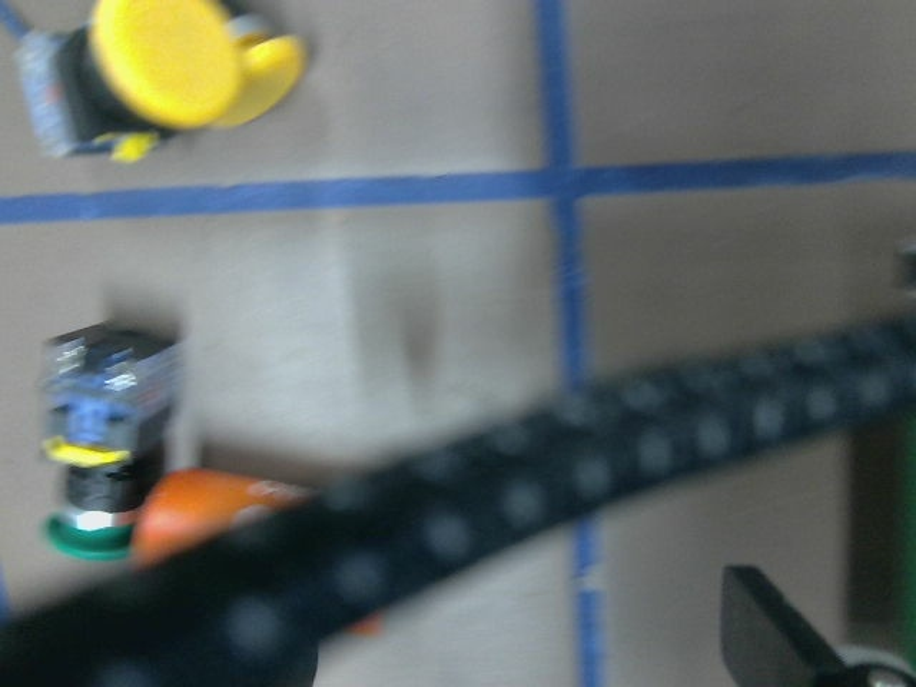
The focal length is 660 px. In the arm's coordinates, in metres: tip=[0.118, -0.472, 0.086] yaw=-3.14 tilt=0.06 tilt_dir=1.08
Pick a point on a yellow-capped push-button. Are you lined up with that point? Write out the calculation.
Yellow-capped push-button: pixel (166, 57)
Where the gripper would land: (510, 552)
Error right in the picture ≈ -0.090 m
Error up in the picture ≈ 0.131 m
Picture right, in the arm's axes = (cos(yaw), sin(yaw)) = (cos(-3.14), sin(-3.14)) = (-1.000, -0.002)
Picture up, in the arm's axes = (-sin(yaw), cos(yaw)) = (0.002, -1.000)
Move = error right · picture right + error up · picture up = -0.090 · (-1.000, -0.002) + 0.131 · (0.002, -1.000) = (0.090, -0.131) m
Goal = tip + move = (0.118, -0.472) + (0.090, -0.131) = (0.208, -0.603) m
Length of the move = √(0.090² + (-0.131)²) = 0.159 m
Lined up (within 0.02 m)? 0.159 ≥ 0.02, so no
